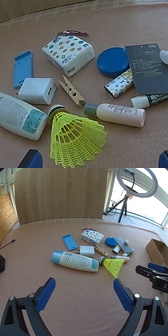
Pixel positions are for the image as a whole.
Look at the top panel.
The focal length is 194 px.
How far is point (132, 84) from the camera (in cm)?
24.5
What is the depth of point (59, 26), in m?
0.377
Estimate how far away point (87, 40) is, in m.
0.325
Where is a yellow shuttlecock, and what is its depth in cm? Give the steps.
Pixel: (75, 138)
Edge pixels: (50, 133), (100, 152)
Span in pixels = sqrt((100 - 50)^2 + (152 - 133)^2) = 53 px
Physical span ≈ 6.0 cm
Depth = focal length * physical span / span in pixels = 194 * 6.0 / 53 = 22.0 cm
